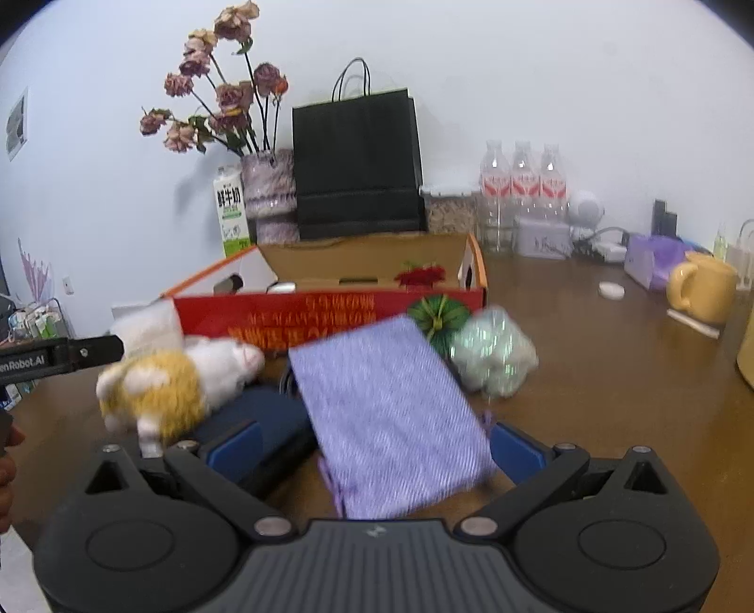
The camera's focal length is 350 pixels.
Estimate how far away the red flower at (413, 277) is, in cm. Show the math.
Actual span ≈ 6.1 cm
Endpoints: (395, 277), (445, 277)
Span in pixels = 445 − 395 = 50 px
Distance from the camera = focal length × actual span / span in pixels = 350 × 6.1 / 50 = 42.7 cm
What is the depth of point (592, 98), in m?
0.52
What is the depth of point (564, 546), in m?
0.05
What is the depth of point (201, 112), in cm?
71.5
